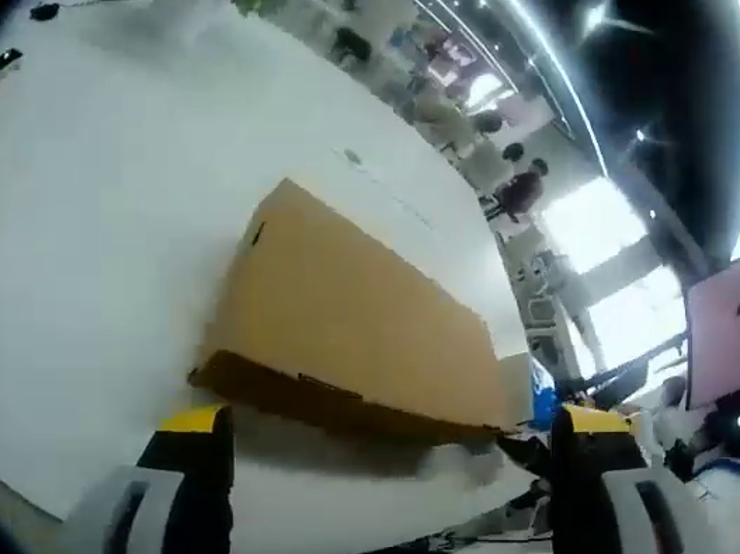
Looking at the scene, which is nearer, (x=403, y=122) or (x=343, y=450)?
(x=343, y=450)

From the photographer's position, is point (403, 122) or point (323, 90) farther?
point (403, 122)

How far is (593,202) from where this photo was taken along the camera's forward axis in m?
3.295

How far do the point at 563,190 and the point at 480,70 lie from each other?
7.182ft

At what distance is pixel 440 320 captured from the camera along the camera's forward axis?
280 millimetres

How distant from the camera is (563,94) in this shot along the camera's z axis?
2995mm

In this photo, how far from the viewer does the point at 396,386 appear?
0.198 meters

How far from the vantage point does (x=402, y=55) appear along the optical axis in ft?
8.352

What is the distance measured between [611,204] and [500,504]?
4446mm

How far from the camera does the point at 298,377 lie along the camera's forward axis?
0.151 m

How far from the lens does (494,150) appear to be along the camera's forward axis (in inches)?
109.53

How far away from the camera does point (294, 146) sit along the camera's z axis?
41.7 centimetres

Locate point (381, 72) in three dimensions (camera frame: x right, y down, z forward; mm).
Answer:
(82, -2042, 2452)

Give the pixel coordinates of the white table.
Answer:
[90, 222]

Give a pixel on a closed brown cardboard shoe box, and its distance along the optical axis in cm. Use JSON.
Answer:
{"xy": [350, 320], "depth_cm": 19.7}

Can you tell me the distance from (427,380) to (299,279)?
5.04 inches

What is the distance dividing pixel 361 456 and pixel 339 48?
2.864m

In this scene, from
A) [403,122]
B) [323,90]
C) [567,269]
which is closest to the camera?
[323,90]

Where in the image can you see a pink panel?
[725,327]

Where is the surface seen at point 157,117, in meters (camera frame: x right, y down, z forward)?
(-0.260, -0.194, 0.252)
